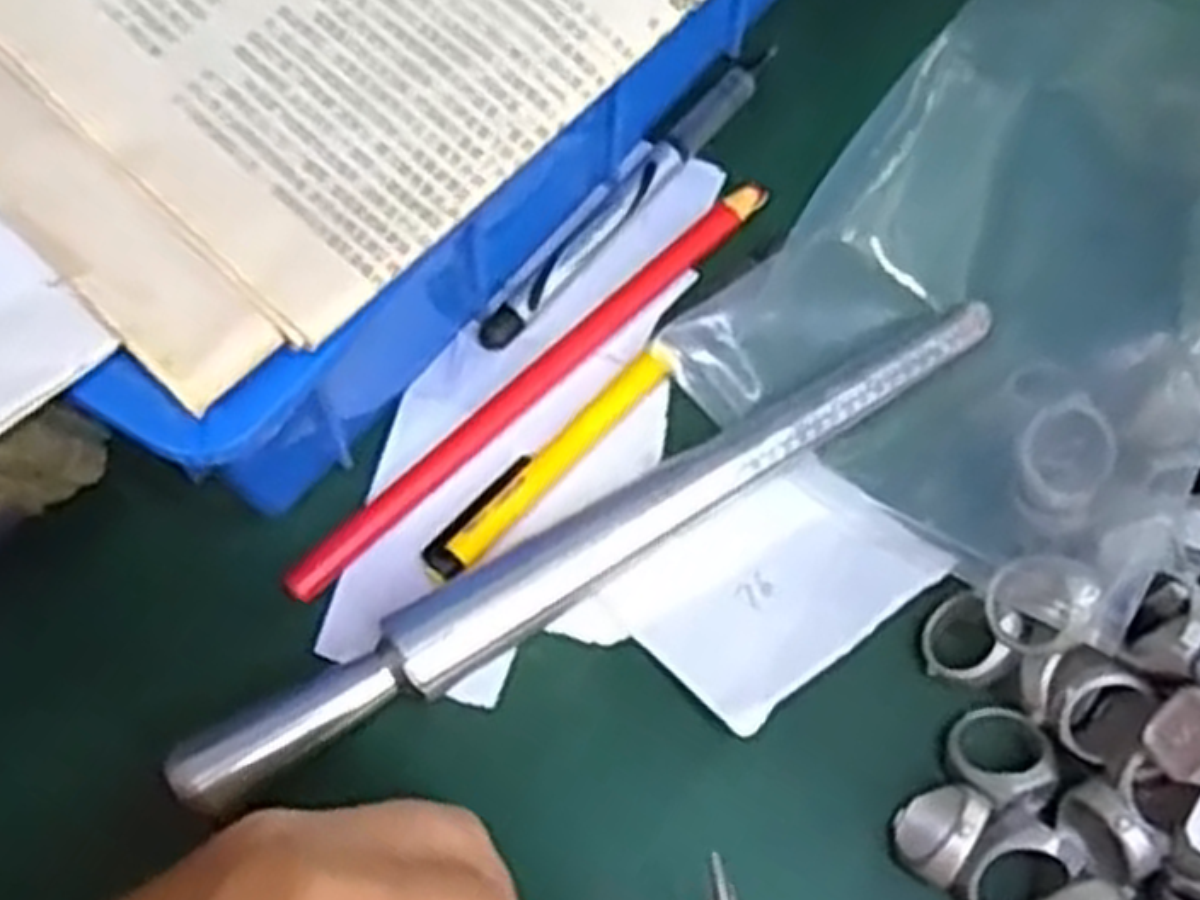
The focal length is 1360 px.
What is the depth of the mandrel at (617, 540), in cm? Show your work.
Edges: (181, 801), (986, 304)
Real size across the view ≈ 23.9 cm
Size in the image = √((986 − 181)² + (801 − 304)²) = 946 px
Distance from the camera = focal length × real size / size in the image = 1360 × 23.9 / 946 = 34.4 cm
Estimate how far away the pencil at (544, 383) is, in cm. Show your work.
Edges: (288, 595), (759, 186)
Real size across the view ≈ 16.7 cm
Size in the image = √((759 − 288)² + (595 − 186)²) = 624 px
Distance from the camera = focal length × real size / size in the image = 1360 × 16.7 / 624 = 36.4 cm
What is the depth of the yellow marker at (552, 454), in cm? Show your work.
Edges: (432, 573), (665, 352)
Real size across the view ≈ 8.4 cm
Size in the image = √((665 − 432)² + (573 − 352)²) = 321 px
Distance from the camera = focal length × real size / size in the image = 1360 × 8.4 / 321 = 35.6 cm
